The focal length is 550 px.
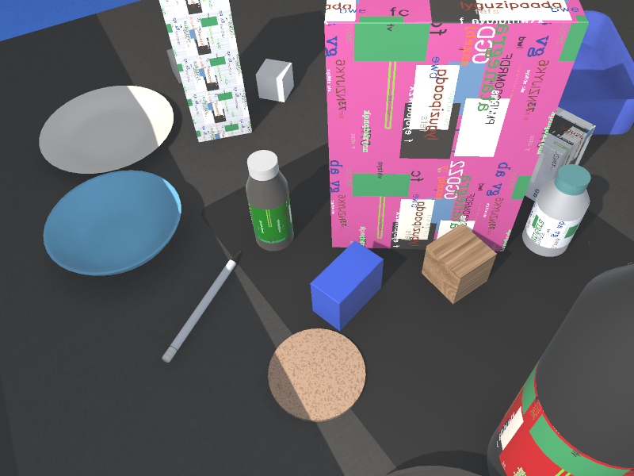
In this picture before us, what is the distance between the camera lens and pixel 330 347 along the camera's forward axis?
1.765 feet

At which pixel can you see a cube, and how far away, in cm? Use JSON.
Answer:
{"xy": [458, 262], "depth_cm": 53.9}

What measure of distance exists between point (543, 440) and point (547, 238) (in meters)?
0.28

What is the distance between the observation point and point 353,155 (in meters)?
0.51

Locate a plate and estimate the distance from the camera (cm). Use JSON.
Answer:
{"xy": [106, 129], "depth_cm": 75.6}

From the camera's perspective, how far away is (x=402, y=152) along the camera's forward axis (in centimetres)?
49.9

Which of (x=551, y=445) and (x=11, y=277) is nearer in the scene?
(x=551, y=445)

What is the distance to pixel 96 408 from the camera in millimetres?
515

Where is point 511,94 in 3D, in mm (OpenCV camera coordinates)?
(156, -116, 442)

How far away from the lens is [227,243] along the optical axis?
62.9 cm

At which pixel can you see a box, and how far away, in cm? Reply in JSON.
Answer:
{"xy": [440, 113], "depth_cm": 46.2}

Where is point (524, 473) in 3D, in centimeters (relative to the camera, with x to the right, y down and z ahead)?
(14.9, 16.9, 39.6)

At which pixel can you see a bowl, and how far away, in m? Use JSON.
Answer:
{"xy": [112, 223], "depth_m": 0.650}

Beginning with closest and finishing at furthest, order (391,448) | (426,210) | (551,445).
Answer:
(551,445) < (391,448) < (426,210)

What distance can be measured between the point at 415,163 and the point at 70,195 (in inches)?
15.71

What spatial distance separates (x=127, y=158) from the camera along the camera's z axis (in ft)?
2.32

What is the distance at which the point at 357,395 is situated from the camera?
50.7 centimetres

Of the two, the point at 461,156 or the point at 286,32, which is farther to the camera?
the point at 286,32

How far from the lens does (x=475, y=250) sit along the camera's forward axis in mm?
548

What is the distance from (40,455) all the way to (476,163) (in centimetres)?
47.2

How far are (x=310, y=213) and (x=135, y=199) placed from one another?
212 millimetres
